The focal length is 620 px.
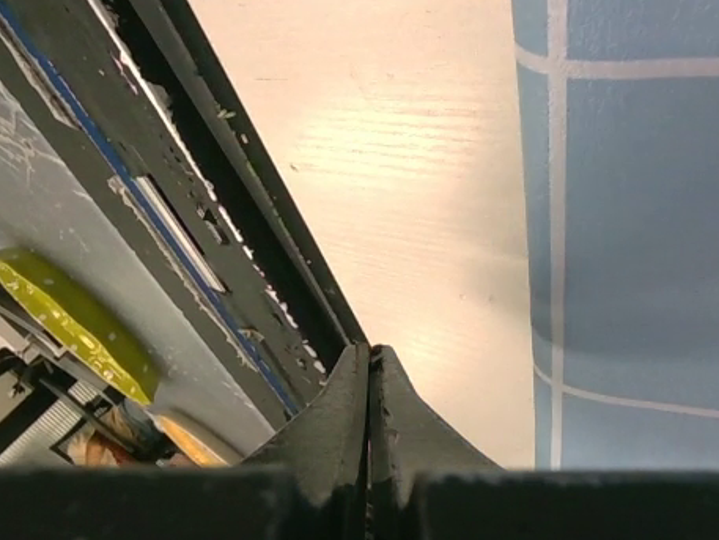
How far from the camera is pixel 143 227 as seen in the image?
290 mm

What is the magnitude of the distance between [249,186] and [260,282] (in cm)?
5.2

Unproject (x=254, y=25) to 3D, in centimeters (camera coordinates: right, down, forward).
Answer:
(-2.6, -6.1, 15.4)

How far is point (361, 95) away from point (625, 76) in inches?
2.69

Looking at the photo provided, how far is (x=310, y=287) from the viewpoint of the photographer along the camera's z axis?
25.4cm

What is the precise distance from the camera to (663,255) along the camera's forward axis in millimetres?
115

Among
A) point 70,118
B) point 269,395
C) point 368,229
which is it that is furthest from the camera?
point 269,395

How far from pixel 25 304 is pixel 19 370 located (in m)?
4.227

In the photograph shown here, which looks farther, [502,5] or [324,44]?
[324,44]

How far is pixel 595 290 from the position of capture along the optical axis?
129mm

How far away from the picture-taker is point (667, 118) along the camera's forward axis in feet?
0.320

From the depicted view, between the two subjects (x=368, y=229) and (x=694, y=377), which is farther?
(x=368, y=229)

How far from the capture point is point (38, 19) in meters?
0.217

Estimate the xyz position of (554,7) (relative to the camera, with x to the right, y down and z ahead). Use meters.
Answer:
(0.030, -0.040, 0.093)

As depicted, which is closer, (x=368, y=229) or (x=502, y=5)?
(x=502, y=5)

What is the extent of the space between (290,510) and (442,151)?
0.383ft

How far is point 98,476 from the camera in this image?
1.35 inches

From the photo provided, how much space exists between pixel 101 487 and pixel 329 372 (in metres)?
0.263

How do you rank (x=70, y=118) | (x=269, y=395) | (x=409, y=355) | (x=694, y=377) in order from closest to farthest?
(x=694, y=377)
(x=409, y=355)
(x=70, y=118)
(x=269, y=395)

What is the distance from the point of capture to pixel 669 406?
142 millimetres

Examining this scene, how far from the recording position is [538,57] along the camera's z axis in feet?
0.329

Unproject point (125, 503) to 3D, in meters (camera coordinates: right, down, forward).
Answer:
(-0.013, 0.013, 0.033)

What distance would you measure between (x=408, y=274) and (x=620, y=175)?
0.296 ft
